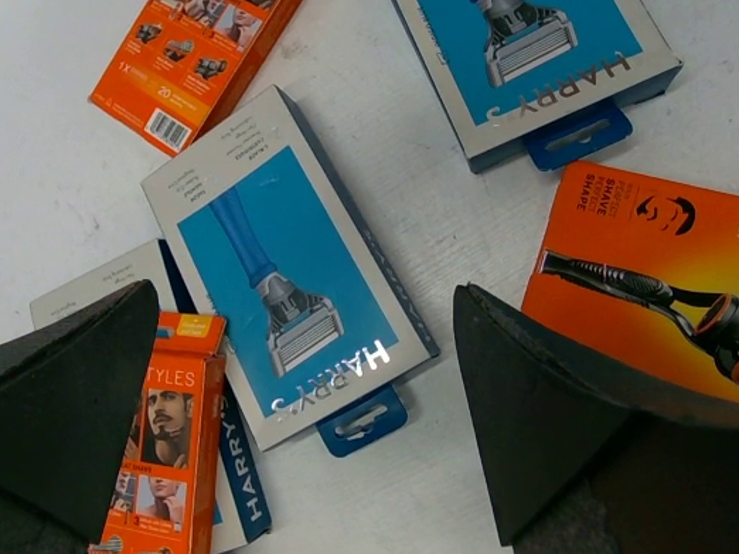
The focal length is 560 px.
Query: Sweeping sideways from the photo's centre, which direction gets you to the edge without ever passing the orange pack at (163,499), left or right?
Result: right
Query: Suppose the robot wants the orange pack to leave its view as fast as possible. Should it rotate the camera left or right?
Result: right
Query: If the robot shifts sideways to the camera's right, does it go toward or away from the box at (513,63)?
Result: toward
